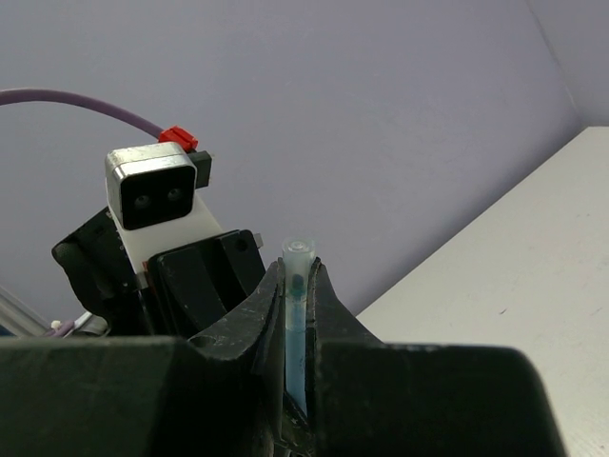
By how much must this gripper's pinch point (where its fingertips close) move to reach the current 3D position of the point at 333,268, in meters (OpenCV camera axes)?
(0.046, 0.060, 0.566)

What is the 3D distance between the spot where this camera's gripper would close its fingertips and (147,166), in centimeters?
10.4

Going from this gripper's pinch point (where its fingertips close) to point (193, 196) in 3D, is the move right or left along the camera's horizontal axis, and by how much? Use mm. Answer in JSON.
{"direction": "left", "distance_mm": 65}

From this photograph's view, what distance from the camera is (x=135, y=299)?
0.878 feet

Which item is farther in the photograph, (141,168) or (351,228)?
(351,228)

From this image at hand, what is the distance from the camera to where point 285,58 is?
60.7cm

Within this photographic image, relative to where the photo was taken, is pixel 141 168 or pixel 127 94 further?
pixel 127 94

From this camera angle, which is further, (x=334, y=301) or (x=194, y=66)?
(x=194, y=66)

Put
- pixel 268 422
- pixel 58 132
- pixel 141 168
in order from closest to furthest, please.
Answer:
pixel 268 422
pixel 141 168
pixel 58 132

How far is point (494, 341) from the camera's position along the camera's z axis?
1.590 ft

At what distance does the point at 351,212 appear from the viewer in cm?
69.4

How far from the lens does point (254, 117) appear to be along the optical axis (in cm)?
62.1

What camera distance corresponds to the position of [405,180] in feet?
2.291

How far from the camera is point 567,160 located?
26.29 inches

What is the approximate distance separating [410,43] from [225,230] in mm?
454

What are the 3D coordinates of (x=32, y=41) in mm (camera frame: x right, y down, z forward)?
(-403, -267, 536)

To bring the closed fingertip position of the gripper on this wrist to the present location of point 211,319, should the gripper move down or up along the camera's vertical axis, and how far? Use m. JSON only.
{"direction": "down", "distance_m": 0.030}

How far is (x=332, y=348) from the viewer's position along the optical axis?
34 mm

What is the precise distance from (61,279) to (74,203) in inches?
5.19

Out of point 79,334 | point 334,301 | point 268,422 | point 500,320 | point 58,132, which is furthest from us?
point 58,132

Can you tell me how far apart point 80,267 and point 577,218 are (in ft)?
2.055

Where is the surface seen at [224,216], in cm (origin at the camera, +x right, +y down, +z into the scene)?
(-15.3, -1.7, 65.3)

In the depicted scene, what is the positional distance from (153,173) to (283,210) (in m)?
0.477

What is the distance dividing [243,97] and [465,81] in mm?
399

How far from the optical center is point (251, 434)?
6.6cm

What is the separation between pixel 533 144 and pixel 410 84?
28.4 centimetres

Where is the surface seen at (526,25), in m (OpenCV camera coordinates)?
(0.387, -0.362, 0.667)
